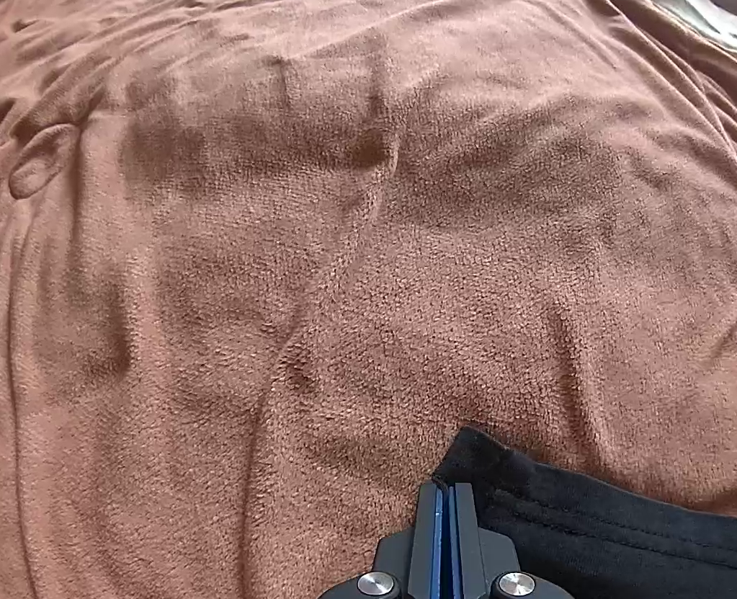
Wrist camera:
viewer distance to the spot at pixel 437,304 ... 138 mm.
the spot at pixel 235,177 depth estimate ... 168 mm.
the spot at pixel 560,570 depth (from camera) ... 95 mm.
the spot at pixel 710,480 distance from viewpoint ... 104 mm.
